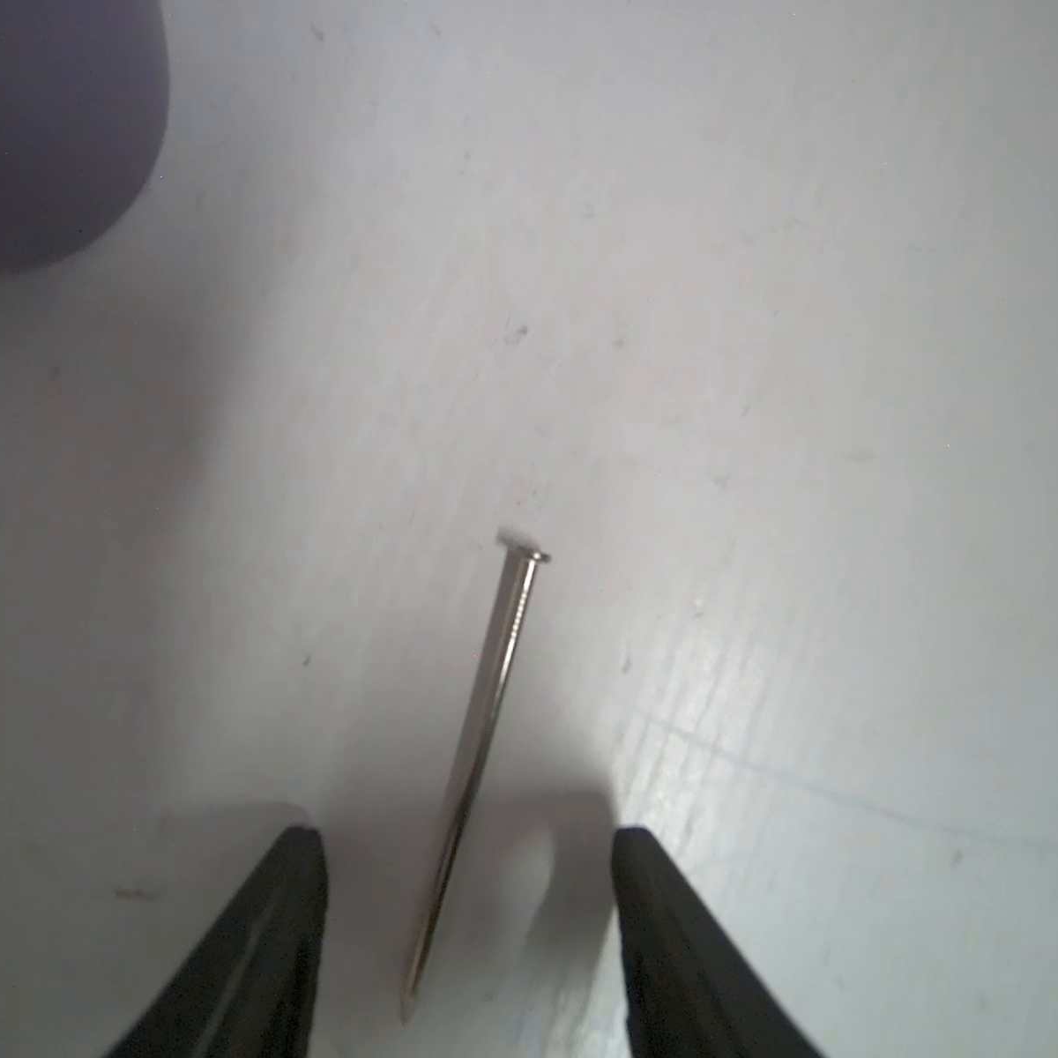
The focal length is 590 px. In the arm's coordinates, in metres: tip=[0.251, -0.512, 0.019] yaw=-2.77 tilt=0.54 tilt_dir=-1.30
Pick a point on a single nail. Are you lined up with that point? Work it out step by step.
Single nail: at (486, 714)
Going straight down, the gripper lands at: (476, 844)
Error right in the image ≈ 0.001 m
Error up in the image ≈ 0.020 m
Image right, in the arm's axes = (cos(yaw), sin(yaw)) = (cos(-2.77), sin(-2.77)) = (-0.932, -0.363)
Image up, in the arm's axes = (-sin(yaw), cos(yaw)) = (0.363, -0.932)
Move = error right × image right + error up × image up = 0.001 × (-0.932, -0.363) + 0.020 × (0.363, -0.932) = (0.006, -0.019) m
Goal = tip + move = (0.251, -0.512) + (0.006, -0.019) = (0.257, -0.531) m
Length of the move = √(0.006² + (-0.019)²) = 0.01992 m
Lined up (within 0.02 m)? 0.01992 < 0.02, so yes
